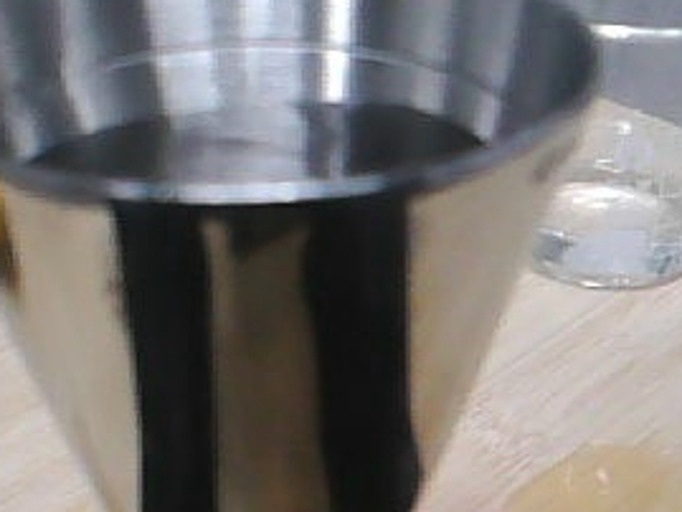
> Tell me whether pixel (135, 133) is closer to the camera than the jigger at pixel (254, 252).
No.
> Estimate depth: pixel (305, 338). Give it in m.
I'd say 0.070m.
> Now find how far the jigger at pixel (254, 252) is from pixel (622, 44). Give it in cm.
Best guess: 19.8cm.
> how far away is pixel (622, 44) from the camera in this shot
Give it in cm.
It's 24.9cm away.
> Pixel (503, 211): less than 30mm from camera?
No.
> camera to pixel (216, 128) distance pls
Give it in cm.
It's 9.6cm away.
